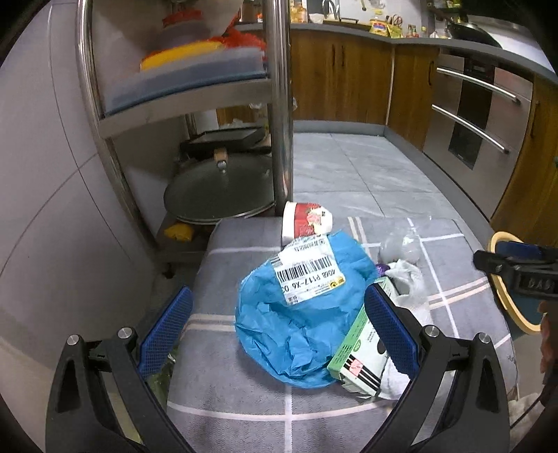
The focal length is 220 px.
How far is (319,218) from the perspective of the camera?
0.348 m

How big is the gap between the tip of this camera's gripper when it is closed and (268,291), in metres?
0.089

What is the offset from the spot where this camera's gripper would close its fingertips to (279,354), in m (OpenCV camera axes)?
(0.003, 0.086, 0.050)

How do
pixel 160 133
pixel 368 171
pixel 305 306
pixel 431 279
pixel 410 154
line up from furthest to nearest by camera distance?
1. pixel 410 154
2. pixel 368 171
3. pixel 160 133
4. pixel 431 279
5. pixel 305 306

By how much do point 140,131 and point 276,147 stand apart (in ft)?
1.465

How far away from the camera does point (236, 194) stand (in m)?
0.462

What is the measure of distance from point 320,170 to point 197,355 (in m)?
0.955

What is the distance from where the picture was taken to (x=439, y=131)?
78.0 cm

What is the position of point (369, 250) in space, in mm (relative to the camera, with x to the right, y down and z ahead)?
(153, 37, 331)

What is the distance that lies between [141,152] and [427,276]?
0.743m

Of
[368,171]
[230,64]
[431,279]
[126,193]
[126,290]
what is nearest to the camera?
[230,64]

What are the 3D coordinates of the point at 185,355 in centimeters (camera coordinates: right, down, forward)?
(-11.3, 15.7, 21.5)

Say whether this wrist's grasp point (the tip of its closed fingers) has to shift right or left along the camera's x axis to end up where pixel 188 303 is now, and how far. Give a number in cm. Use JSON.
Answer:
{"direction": "left", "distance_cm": 4.5}

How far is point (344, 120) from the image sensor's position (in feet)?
4.374

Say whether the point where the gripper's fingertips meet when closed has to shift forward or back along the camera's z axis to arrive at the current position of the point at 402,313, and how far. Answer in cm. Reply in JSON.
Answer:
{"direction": "back", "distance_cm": 5.4}

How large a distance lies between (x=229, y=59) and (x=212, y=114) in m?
1.113

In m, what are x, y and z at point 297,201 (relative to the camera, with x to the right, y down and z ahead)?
(0.080, -0.104, 0.821)

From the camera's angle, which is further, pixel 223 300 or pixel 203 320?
pixel 223 300

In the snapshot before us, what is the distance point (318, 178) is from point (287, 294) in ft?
2.668

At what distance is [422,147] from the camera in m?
0.963

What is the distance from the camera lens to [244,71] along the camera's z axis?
0.812ft

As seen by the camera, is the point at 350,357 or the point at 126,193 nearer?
the point at 350,357

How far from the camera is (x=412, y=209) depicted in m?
0.767

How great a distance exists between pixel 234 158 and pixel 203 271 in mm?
395

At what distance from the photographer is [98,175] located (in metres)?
0.339

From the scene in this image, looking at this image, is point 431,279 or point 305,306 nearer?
point 305,306

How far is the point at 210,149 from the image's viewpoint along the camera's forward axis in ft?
2.246
